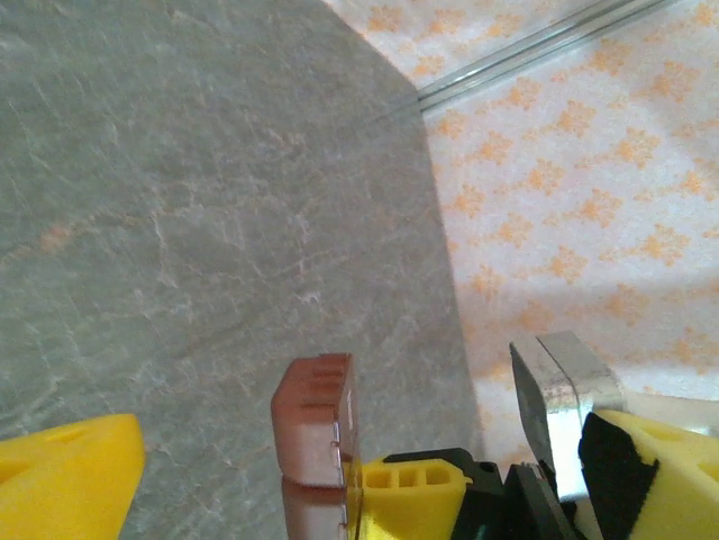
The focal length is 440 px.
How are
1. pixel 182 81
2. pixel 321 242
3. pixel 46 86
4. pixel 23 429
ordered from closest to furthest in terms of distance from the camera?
1. pixel 23 429
2. pixel 46 86
3. pixel 182 81
4. pixel 321 242

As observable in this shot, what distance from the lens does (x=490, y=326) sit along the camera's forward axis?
71.2 centimetres

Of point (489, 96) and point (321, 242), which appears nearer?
point (321, 242)

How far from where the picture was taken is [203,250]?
0.306m

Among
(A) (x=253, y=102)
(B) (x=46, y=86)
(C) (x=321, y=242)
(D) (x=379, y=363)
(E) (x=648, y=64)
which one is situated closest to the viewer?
(B) (x=46, y=86)

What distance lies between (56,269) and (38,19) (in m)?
0.144

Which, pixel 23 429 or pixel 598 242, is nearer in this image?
pixel 23 429

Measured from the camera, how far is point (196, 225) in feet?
1.003

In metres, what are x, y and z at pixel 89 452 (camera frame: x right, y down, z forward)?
(-0.046, 0.032, 0.076)

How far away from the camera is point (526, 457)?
67.0 cm

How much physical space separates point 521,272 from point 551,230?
78mm

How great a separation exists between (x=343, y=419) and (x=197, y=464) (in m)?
0.179

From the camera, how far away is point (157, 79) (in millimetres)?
306

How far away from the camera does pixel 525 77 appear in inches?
27.61

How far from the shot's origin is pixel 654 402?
0.121 meters

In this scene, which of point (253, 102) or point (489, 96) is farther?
point (489, 96)

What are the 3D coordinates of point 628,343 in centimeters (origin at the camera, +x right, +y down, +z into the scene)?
(37.9, 10.0, 60.6)

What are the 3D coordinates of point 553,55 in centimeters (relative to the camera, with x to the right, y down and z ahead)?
(30.7, -33.1, 67.5)

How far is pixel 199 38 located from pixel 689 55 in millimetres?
626

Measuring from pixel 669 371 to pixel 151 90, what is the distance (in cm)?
67.3

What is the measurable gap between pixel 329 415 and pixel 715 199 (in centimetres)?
65.6

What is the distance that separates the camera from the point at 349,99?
53.9cm

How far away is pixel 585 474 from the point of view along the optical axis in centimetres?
9.0
